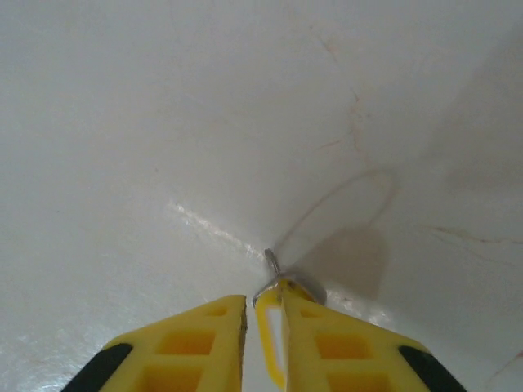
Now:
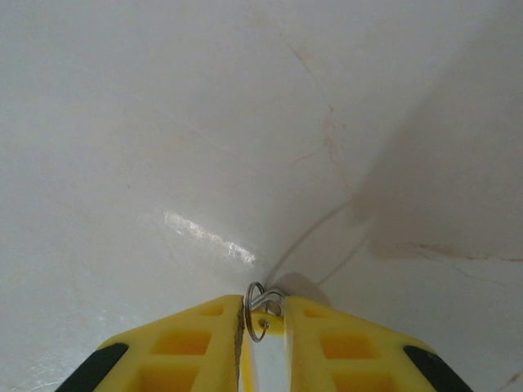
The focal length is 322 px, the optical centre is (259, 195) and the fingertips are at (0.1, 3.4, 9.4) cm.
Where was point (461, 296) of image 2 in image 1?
[473, 277]
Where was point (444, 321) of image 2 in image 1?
[456, 301]
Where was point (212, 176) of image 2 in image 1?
[237, 164]
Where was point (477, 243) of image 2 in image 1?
[492, 227]
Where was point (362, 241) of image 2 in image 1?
[381, 225]
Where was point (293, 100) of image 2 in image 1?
[321, 89]
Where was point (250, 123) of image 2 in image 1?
[278, 111]
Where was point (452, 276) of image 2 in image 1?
[466, 258]
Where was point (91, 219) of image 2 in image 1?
[117, 202]
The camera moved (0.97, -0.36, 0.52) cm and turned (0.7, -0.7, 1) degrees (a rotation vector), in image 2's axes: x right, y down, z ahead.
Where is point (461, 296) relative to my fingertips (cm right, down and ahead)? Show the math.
Match in image 1: (473, 277)
Lens distortion: small
With the camera's turn undone = (473, 277) rotated by (-0.7, 0.7, -1) degrees = (481, 278)
Shift in x = 481 − 461 = 20 px
Pixels from centre = 481 − 259 = 222 px
Depth = (focal length × move right − pixels from centre × move ahead) ÷ shift = (322 × 0.97 − 222 × 0.52) ÷ 20 = (312.34 − 115.44) ÷ 20 = 196.9 ÷ 20 = 9.8 cm
Right of the camera = (x − centre x) × depth ÷ focal length = (461 − 259) × 9.8 ÷ 322 = 6.1 cm
Down from the camera = (y − centre y) × depth ÷ focal length = (296 − 195) × 9.8 ÷ 322 = 3.1 cm
From the fingertips = (right, down, depth) − fingertips = (6.1, 3.1, 9.8) − (0.1, 3.4, 9.4) = (6.0, -0.3, 0.4) cm
Between the fingers? no
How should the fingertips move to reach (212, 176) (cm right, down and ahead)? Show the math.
Match in image 1: (237, 164)
Lens distortion: small
With the camera's turn undone = (237, 164) rotated by (-0.7, 0.7, -1) degrees = (240, 168)
Shift in x = 240 − 212 = 28 px
Pixels from centre = 240 − 259 = -19 px
Depth = (focal length × move right − pixels from centre × move ahead) ÷ shift = (322 × 0.97 − (-19) × 0.52) ÷ 28 = (312.34 − (-9.88)) ÷ 28 = 322.22 ÷ 28 = 11.5 cm
Right of the camera = (x − centre x) × depth ÷ focal length = (212 − 259) × 11.5 ÷ 322 = -1.7 cm
Down from the camera = (y − centre y) × depth ÷ focal length = (176 − 195) × 11.5 ÷ 322 = -0.7 cm
From the fingertips = (right, down, depth) − fingertips = (-1.7, -0.7, 11.5) − (0.1, 3.4, 9.4) = (-1.8, -4.1, 2.1) cm
Between the fingers? no
